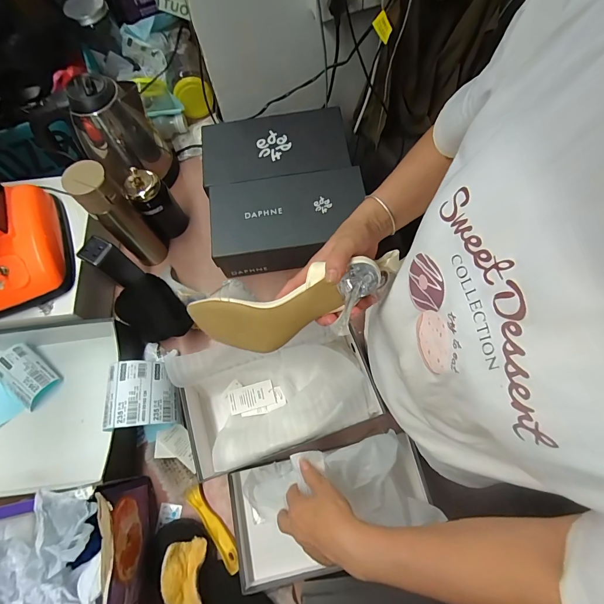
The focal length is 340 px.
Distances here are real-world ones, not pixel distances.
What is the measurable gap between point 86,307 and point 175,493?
0.39m

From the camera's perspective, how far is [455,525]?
1.116ft

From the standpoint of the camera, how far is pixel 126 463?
586 millimetres

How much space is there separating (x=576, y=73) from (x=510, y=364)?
0.592ft

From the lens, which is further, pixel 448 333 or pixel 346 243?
pixel 346 243

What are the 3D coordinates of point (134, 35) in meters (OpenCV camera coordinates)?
(-0.384, -0.611, 0.778)

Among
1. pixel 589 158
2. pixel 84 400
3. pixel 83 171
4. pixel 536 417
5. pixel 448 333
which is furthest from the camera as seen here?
pixel 84 400

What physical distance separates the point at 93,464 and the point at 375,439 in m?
0.47

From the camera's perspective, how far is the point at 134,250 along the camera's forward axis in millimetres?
674

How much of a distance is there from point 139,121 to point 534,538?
0.88m

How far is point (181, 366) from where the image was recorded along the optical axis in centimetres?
50.3

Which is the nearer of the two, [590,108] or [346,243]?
[590,108]

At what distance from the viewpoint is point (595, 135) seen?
0.19 meters

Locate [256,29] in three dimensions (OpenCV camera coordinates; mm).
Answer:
(-93, -560, 697)

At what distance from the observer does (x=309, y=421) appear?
51.1 cm

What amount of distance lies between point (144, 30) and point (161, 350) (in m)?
0.76

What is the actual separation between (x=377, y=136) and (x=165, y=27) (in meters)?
0.60

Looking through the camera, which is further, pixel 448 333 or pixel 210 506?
pixel 210 506

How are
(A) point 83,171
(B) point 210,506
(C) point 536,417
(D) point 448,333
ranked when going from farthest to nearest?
(B) point 210,506 → (A) point 83,171 → (D) point 448,333 → (C) point 536,417

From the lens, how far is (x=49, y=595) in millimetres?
411

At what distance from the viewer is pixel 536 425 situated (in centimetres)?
22.0

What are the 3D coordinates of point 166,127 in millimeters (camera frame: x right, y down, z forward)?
(-313, -403, 783)

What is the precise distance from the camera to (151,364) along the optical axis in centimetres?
55.9
